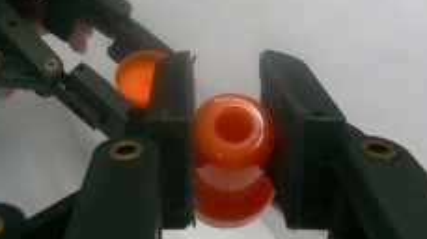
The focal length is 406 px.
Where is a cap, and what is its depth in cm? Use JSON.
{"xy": [135, 73], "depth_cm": 16.8}
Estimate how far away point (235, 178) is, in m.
0.09
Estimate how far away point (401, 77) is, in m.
0.29
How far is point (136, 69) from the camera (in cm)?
16.9
